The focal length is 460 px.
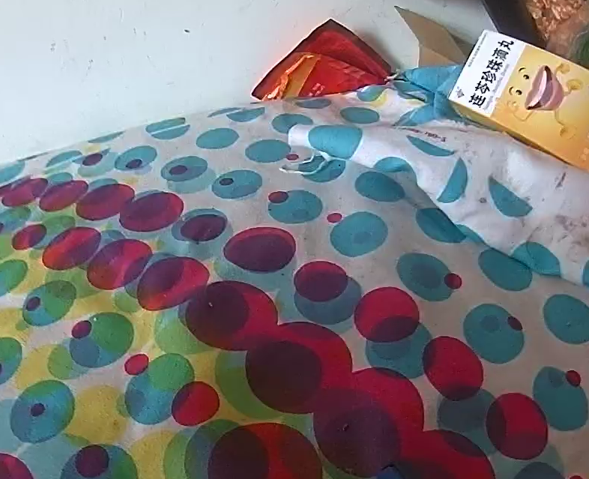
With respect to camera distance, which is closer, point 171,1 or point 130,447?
point 130,447

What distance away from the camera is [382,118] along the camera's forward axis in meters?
0.281

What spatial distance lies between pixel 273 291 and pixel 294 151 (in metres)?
0.104

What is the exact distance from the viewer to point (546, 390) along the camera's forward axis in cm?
13.7

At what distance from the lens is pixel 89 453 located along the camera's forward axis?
118 millimetres

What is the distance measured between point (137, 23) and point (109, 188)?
108 millimetres

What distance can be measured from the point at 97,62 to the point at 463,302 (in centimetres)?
24.0

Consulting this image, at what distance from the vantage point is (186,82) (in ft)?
0.930

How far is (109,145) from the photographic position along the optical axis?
0.264m

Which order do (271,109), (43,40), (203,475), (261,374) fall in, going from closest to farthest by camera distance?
(203,475) < (261,374) < (43,40) < (271,109)

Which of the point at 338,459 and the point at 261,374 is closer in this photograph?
the point at 338,459

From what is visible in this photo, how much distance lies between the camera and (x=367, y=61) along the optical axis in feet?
0.986

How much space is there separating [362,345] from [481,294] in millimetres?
56

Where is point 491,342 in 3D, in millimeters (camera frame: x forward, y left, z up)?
(152, -72, -33)

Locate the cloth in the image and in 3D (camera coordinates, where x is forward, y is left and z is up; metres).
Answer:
[259,350], at (0.148, 0.011, -0.036)

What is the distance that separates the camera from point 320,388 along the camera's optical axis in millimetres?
138

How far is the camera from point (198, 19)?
26.0 cm

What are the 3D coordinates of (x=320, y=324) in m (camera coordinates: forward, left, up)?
(0.158, -0.009, -0.029)
